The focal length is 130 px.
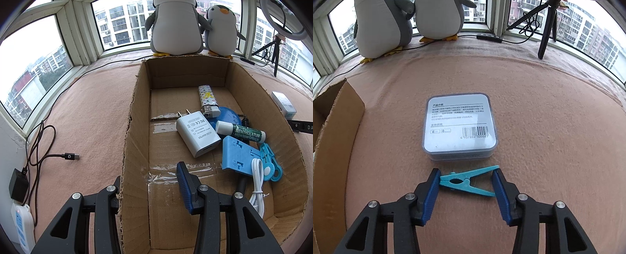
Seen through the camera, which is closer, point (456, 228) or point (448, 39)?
point (456, 228)

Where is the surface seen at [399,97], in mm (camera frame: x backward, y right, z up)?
(-176, -106, 46)

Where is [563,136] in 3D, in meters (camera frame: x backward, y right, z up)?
(-0.146, 0.129, -0.010)

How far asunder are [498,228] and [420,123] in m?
0.144

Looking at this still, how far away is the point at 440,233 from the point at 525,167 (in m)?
0.108

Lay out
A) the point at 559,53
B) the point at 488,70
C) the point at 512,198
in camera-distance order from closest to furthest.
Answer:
1. the point at 512,198
2. the point at 488,70
3. the point at 559,53

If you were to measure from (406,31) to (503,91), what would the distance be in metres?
0.302

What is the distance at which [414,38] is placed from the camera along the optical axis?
323mm

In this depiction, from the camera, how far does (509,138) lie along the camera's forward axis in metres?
0.143

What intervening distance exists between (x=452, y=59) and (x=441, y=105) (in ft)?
0.471

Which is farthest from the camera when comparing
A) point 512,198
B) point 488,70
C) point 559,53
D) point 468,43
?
point 559,53

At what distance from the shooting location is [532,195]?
4.30 inches

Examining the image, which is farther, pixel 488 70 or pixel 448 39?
pixel 448 39

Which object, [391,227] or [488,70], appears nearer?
[391,227]

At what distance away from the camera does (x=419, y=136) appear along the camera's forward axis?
14.3 centimetres

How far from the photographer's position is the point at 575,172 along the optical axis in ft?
0.391

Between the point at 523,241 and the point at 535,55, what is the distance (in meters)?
0.349

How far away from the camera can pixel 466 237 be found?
0.089 metres

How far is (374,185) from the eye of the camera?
10.9 centimetres

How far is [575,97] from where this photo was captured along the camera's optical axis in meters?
0.191

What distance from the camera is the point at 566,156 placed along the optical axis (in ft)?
0.430

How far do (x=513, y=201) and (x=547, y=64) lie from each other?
11.99 inches

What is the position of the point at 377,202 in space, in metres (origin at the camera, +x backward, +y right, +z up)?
(-0.059, -0.060, -0.048)
